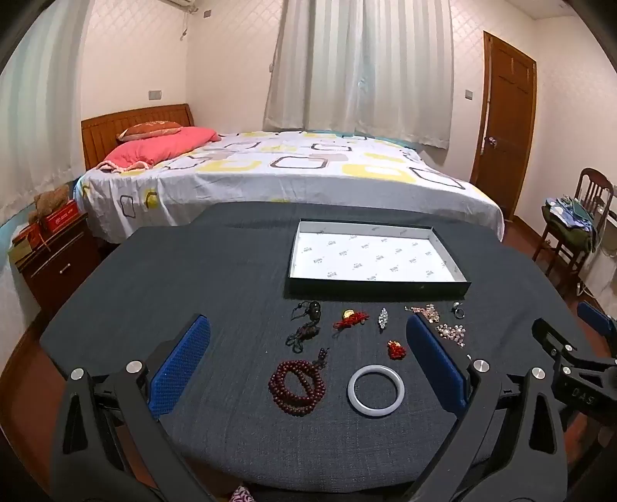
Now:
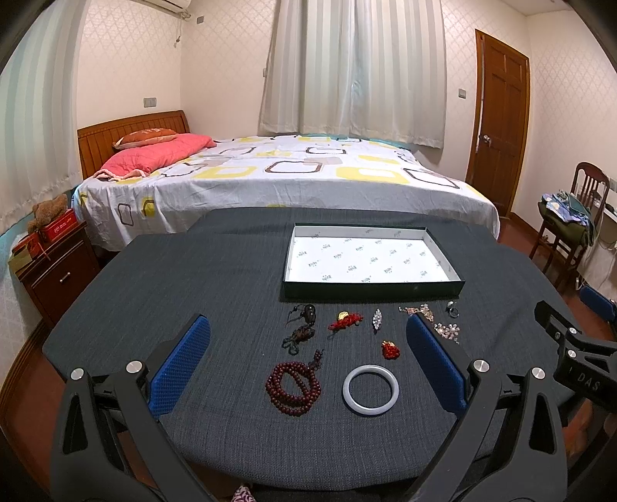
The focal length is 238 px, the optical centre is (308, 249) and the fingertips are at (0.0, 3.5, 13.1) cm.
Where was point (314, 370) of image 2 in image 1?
[319, 369]
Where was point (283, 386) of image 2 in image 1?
[286, 385]
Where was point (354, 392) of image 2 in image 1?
[360, 392]
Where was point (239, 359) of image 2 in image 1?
[242, 355]
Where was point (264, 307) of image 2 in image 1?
[268, 302]
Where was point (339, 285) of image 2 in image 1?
[345, 283]
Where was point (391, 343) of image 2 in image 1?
[397, 343]
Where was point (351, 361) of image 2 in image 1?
[357, 360]
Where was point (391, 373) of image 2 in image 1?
[396, 374]
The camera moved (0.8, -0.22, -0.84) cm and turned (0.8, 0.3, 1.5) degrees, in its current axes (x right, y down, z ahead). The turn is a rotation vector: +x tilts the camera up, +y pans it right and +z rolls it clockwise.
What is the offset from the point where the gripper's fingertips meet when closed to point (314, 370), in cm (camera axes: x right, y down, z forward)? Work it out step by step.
Same point in image 1: (319, 369)
Lens distortion: small
Without the rotation = (319, 369) rotated by (-0.8, -0.3, -1.5) degrees = (321, 373)
Parallax in x = 321 - 314 = 7 px, too small to triangulate
Estimated depth: about 27.5 cm
Right of the camera: about 0.8 cm
Down from the camera: about 15.4 cm
From the fingertips = (right, down, depth) - fingertips = (0.8, 15.4, 27.5) - (0.0, 3.5, 13.1) = (0.8, 11.9, 14.4) cm
If I closed now, would that point be between the fingertips? no
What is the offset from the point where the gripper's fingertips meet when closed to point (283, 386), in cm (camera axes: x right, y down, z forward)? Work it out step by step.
Same point in image 1: (286, 385)
Lens distortion: too large to triangulate
Estimated depth: about 25.4 cm
Right of the camera: about -3.1 cm
Down from the camera: about 16.6 cm
From the fingertips = (right, down, depth) - fingertips = (-3.1, 16.6, 25.4) - (0.0, 3.5, 13.1) = (-3.1, 13.1, 12.3) cm
If I closed now, would that point be between the fingertips? no
